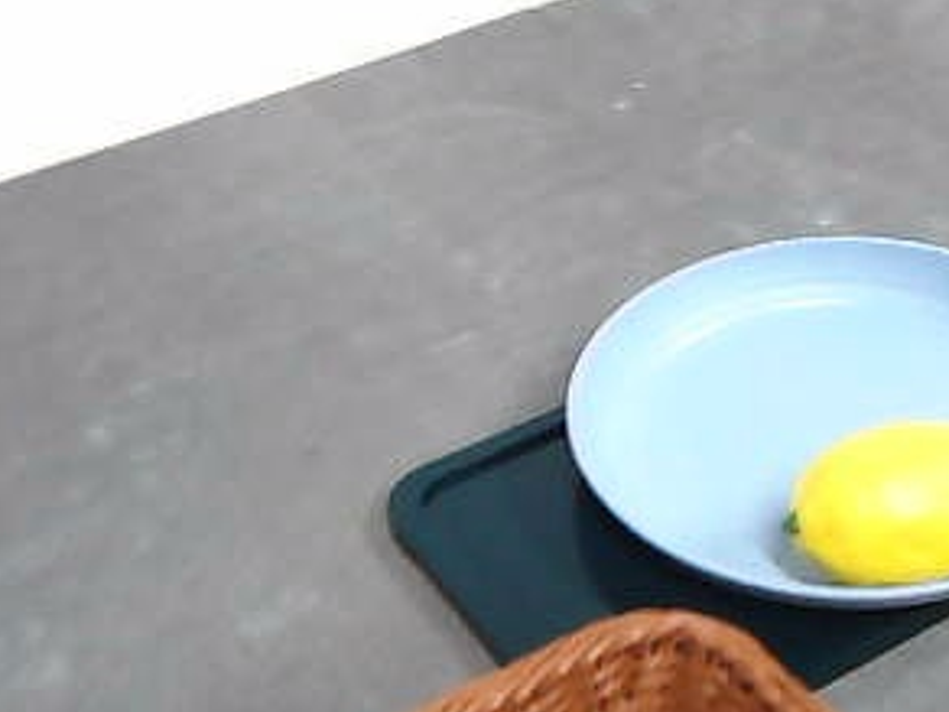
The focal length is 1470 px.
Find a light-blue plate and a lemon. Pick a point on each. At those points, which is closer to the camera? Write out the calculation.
Light-blue plate: at (758, 352), depth ≈ 60.7 cm
Lemon: at (911, 499), depth ≈ 46.3 cm
Compare the depths: 46.3 < 60.7
Closer to the camera: lemon
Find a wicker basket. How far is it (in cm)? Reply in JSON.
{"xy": [687, 690], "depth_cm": 41.9}
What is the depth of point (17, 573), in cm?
54.2
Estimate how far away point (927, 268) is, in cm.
61.5
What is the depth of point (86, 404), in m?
0.61
